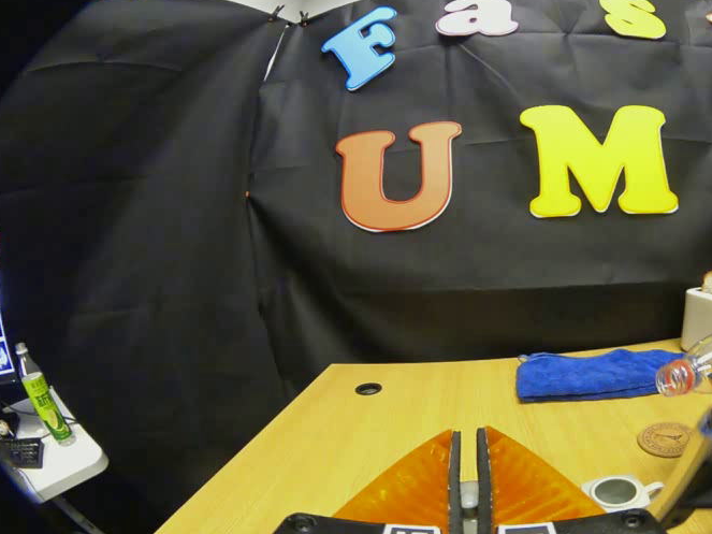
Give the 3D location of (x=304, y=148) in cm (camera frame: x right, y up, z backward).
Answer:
(-15.1, 33.8, -83.7)

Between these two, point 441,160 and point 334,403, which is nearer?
point 334,403

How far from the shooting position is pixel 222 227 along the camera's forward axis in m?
0.790

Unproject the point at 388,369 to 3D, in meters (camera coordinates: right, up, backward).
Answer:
(0.061, -0.246, -0.703)

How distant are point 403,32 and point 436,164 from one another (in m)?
0.529

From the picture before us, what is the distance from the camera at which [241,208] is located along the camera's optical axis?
2.726 feet

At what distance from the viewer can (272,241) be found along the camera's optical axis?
0.858 metres

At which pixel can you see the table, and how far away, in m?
(388, 426), 0.464 m

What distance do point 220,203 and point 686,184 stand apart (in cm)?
107.8

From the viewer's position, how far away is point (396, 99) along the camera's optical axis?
776mm

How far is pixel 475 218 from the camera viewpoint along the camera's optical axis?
0.672 m

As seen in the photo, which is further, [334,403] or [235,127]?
[235,127]

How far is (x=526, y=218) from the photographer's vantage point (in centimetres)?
63.0

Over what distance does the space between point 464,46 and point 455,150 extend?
37.3 centimetres

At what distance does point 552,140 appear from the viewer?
598 mm

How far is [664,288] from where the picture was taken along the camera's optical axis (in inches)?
19.55

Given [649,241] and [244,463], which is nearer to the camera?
[244,463]

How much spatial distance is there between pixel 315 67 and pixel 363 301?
792mm
